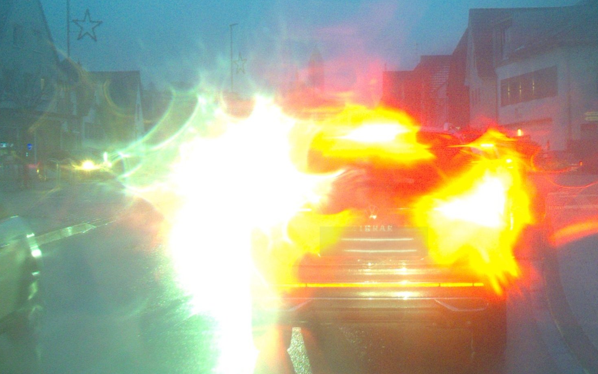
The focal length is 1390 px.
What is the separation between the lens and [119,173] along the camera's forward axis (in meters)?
62.0

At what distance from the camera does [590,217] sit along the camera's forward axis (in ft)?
80.1

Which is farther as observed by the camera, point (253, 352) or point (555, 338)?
point (555, 338)

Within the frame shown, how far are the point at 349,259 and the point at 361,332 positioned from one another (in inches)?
18.8

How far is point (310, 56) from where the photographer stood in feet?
30.0

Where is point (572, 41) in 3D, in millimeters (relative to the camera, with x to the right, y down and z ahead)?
(15310, -8083, 77266)

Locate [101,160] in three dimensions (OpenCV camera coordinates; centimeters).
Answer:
(-874, -118, 6160)

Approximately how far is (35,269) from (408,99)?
3232 mm

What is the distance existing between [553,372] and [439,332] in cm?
100

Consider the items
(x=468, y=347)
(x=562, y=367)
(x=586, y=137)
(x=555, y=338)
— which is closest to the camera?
(x=468, y=347)

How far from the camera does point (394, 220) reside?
9.05 metres

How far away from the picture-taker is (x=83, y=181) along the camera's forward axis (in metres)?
51.9

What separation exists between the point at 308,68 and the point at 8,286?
2585 mm

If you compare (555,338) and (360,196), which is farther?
(555,338)

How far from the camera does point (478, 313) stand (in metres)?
8.92

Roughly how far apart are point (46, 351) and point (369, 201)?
9.45 ft

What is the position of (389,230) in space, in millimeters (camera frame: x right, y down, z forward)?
(592, 284, 9080)

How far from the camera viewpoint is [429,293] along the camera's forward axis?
8925 millimetres

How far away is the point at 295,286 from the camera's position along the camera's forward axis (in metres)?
9.07

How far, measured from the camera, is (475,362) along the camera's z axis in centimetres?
928

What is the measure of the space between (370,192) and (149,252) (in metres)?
10.4

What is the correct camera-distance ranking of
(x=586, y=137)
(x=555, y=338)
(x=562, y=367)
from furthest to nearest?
1. (x=586, y=137)
2. (x=555, y=338)
3. (x=562, y=367)
